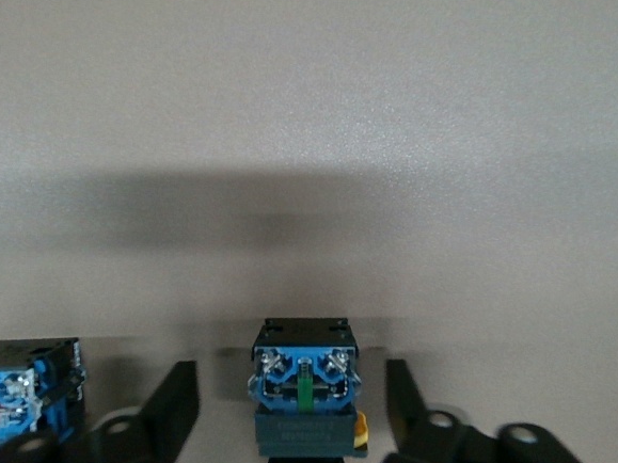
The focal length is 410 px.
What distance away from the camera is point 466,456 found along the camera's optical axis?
0.334 feet

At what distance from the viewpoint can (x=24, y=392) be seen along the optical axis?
13.8 cm

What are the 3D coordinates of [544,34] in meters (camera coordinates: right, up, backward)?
(0.087, 0.072, -0.147)

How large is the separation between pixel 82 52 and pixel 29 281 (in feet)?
0.29

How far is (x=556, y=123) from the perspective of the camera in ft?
0.49

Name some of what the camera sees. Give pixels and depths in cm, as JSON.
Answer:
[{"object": "yellow button", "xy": [361, 430], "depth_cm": 13.9}]

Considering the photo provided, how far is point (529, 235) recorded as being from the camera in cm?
15.6

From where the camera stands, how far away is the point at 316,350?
132 millimetres

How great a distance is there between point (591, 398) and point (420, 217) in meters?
0.10

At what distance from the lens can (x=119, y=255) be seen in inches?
6.21

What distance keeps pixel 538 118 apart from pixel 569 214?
0.127 ft

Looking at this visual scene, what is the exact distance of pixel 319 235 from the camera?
0.16 metres

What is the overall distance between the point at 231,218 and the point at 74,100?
7.1 centimetres

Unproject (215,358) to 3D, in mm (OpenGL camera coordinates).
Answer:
(-37, -50, -163)

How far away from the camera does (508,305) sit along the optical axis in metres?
0.16
